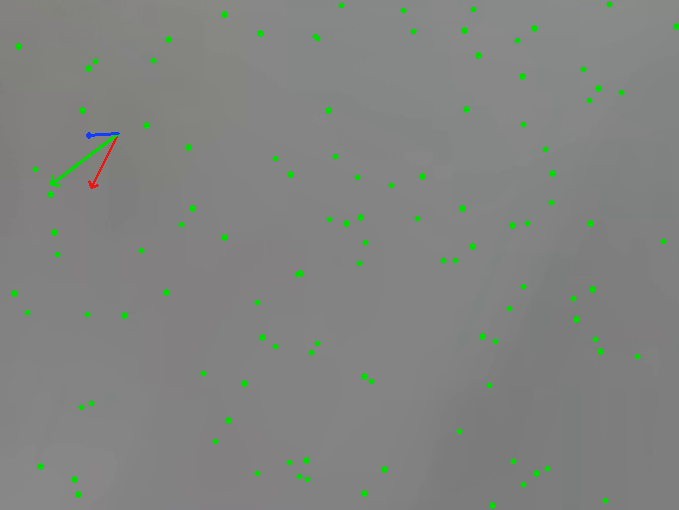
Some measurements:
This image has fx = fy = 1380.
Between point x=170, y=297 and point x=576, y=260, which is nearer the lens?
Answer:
Point x=576, y=260.
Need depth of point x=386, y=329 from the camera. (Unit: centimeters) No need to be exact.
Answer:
58 centimetres.
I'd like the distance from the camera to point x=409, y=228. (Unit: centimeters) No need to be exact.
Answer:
59 centimetres.
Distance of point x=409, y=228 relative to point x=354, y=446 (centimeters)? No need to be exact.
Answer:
10 centimetres.
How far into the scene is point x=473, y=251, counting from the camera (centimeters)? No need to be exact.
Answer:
57 centimetres.
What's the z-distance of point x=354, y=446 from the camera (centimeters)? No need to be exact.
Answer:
58 centimetres.
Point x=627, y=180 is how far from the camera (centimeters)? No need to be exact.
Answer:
54 centimetres.
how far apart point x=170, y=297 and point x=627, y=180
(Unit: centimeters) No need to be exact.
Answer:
23 centimetres.
